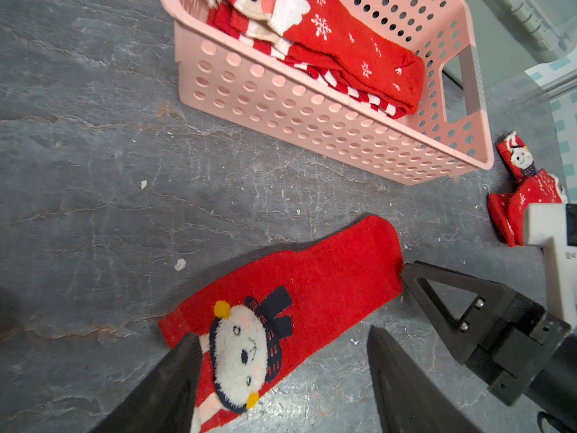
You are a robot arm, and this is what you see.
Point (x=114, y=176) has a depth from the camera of 16 cm.
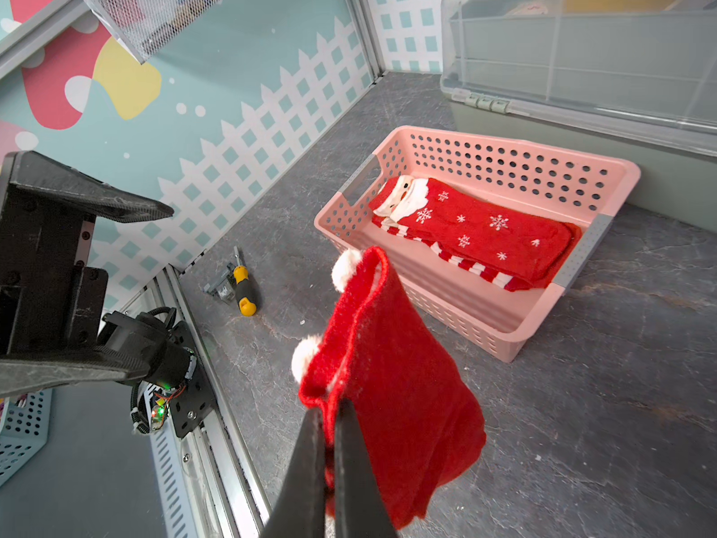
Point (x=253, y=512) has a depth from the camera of 34 cm.
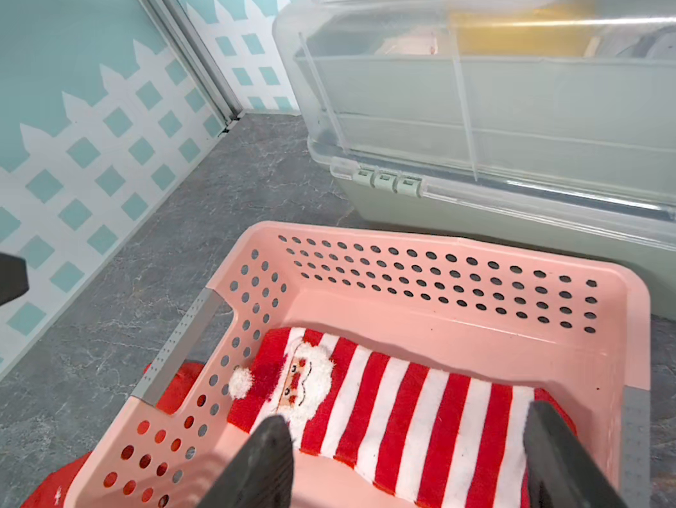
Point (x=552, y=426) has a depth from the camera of 9 cm.
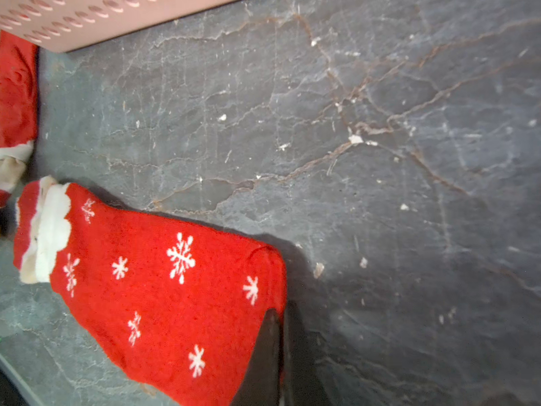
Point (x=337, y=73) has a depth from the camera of 10 cm.
